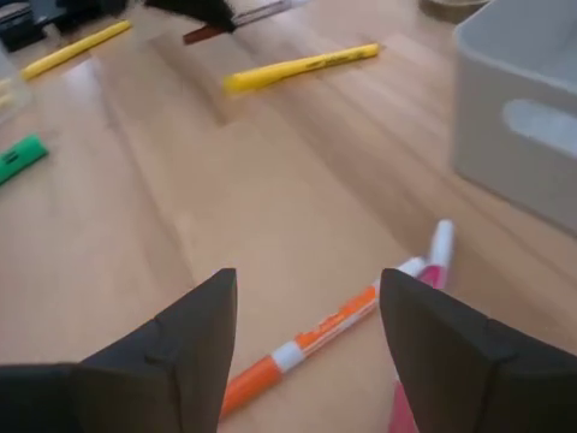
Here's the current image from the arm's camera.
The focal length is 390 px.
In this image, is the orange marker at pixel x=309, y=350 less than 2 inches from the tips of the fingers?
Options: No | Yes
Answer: No
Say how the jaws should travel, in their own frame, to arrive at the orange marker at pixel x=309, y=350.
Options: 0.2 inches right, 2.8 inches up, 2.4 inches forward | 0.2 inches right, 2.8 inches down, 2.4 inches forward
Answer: 0.2 inches right, 2.8 inches down, 2.4 inches forward
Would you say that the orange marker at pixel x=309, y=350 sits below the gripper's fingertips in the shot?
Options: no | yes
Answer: yes
